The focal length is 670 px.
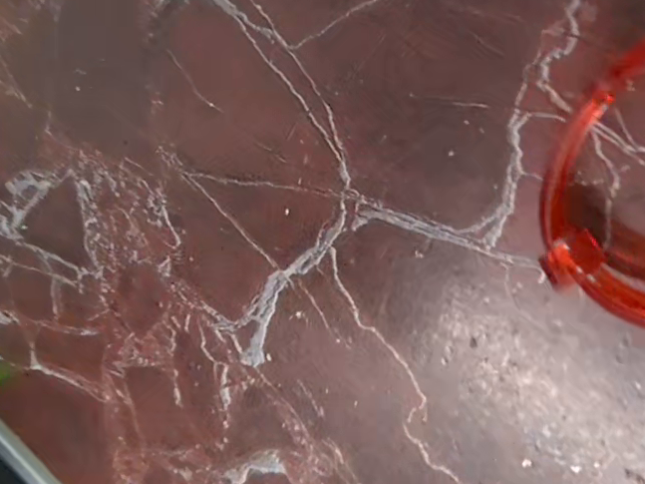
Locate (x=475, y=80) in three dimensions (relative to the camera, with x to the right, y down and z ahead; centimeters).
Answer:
(4.7, -4.7, 20.3)

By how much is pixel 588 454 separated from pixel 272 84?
0.505 feet

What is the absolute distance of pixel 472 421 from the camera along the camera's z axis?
0.755ft

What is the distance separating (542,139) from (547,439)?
89 millimetres

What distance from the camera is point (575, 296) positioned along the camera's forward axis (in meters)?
0.203

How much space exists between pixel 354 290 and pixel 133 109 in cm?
11.6

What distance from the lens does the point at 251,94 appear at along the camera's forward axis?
0.244 m

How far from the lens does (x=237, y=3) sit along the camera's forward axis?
9.40 inches

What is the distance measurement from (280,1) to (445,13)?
0.061 metres

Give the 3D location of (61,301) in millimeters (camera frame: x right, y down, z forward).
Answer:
(-121, 24, 320)

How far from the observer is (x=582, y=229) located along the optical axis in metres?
0.197

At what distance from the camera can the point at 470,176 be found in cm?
21.1

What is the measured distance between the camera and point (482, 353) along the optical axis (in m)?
0.223

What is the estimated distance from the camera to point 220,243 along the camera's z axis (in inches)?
10.48

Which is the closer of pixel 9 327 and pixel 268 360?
pixel 268 360

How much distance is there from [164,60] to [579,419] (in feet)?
0.624

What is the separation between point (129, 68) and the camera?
270 millimetres

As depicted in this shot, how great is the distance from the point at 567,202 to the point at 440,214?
0.041m

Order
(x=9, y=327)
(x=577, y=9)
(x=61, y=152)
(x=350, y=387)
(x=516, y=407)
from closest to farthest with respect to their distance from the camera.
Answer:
(x=577, y=9) → (x=516, y=407) → (x=350, y=387) → (x=61, y=152) → (x=9, y=327)

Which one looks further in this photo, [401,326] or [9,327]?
[9,327]

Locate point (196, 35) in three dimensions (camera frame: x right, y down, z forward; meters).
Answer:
(-0.048, -0.074, 0.251)

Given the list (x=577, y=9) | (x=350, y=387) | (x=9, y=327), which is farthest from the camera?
(x=9, y=327)

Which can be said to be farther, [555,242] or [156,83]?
[156,83]
